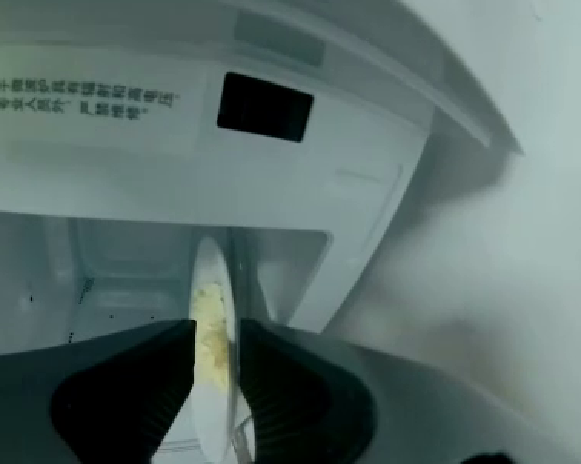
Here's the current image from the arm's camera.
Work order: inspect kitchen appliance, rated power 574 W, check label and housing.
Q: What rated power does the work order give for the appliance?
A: 574 W
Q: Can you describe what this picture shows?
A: Two dark gripper fingers are on either side of a white plate with something pale yellow on it, near a white appliance with a label printed in Chinese.
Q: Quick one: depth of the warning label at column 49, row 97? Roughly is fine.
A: 1 inch.
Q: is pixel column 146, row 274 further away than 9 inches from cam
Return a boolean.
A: True
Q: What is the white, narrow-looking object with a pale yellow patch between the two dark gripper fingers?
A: A white plate, seen at an angle
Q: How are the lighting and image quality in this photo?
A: The photo is rather dim and soft, with a cool greenish tint.
